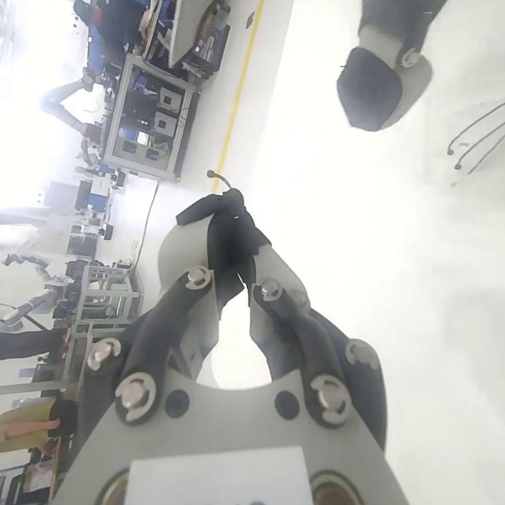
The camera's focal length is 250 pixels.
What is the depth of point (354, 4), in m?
0.429
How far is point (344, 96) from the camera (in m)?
0.173
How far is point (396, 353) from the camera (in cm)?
27.4
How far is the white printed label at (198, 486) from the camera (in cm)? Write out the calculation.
Physical size: about 3.4 cm
Edge pixels: (127, 486), (309, 486)
Size in the image = 309 - 127 = 182 px
Distance from the camera = focal length * physical size / size in the image = 250 * 3.4 / 182 = 4.7 cm
